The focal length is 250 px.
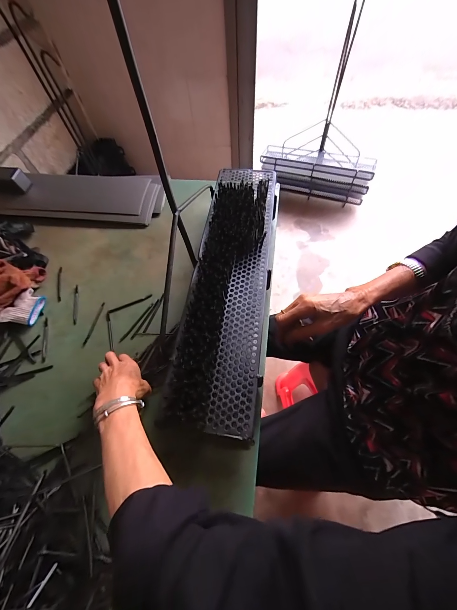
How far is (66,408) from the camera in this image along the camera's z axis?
0.46 meters

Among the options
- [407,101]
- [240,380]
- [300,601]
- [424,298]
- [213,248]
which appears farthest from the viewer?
[407,101]

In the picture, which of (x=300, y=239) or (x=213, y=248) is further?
(x=300, y=239)

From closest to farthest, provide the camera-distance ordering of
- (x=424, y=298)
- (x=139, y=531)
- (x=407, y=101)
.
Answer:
1. (x=139, y=531)
2. (x=424, y=298)
3. (x=407, y=101)

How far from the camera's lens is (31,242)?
2.274 feet

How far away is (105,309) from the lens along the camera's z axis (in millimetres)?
558

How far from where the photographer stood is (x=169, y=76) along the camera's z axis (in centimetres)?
106.9

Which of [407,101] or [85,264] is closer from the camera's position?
[85,264]

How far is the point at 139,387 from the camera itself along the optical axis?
1.252 feet

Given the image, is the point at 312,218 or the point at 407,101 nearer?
the point at 312,218

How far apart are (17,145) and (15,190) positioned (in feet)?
1.78

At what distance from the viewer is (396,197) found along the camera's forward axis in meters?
2.26

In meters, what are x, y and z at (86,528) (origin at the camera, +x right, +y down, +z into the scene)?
(-0.210, 0.330, 0.364)

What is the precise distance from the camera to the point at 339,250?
4.492 feet

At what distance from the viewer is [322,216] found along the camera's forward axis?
4.891 ft

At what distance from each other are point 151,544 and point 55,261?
26.81 inches

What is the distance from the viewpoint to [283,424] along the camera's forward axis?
1.676ft

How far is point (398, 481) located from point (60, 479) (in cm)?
53.0

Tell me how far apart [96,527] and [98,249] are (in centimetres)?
58.9

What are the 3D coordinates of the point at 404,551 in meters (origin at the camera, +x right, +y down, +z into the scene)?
(0.099, 0.139, 0.138)

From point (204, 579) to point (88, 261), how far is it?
0.68m

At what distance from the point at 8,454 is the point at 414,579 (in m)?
0.58

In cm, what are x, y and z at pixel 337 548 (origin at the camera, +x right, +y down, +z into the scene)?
(6.6, 14.8, 14.9)
